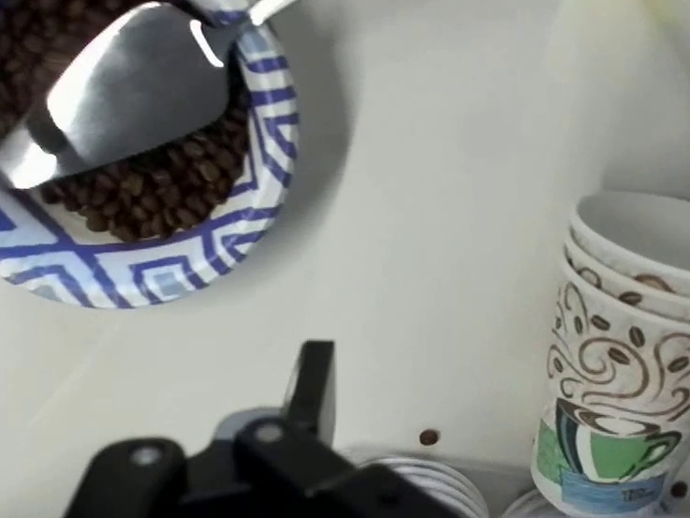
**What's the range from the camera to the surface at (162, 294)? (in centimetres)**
28.6 centimetres.

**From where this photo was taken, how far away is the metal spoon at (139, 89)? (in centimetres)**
27.2 centimetres.

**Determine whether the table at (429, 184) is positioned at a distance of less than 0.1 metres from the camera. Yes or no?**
No.

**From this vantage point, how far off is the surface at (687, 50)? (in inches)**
10.9 inches.

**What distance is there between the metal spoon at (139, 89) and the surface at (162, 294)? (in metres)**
0.081 metres.

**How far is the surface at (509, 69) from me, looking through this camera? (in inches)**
11.5 inches.

